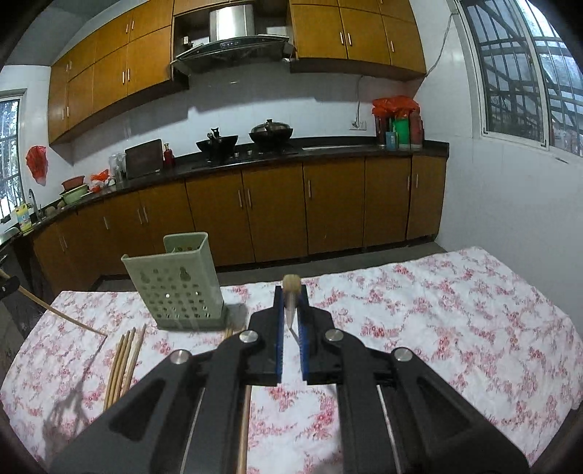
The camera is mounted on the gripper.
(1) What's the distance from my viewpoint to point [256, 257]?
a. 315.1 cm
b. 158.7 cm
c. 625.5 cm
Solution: b
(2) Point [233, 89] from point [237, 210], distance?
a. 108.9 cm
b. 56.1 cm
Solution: a
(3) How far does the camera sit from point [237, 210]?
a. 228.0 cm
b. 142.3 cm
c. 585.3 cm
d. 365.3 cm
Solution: b
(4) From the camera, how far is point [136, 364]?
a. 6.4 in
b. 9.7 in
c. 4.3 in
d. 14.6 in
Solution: b
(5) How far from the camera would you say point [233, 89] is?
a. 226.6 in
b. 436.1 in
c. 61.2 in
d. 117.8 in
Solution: c
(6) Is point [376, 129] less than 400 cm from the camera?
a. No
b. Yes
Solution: b
